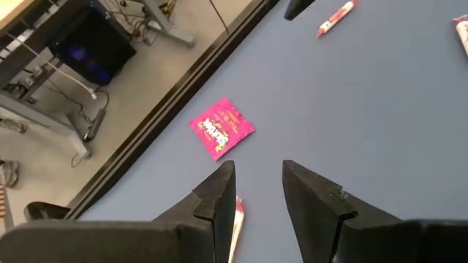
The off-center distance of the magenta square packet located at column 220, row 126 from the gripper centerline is 3.4 centimeters left.
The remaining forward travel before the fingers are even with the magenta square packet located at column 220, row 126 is 24.6 centimeters.
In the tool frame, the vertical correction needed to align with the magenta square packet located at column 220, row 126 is 5.8 centimeters down.
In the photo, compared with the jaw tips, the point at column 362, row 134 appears higher.
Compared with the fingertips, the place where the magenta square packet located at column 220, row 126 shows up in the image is higher.
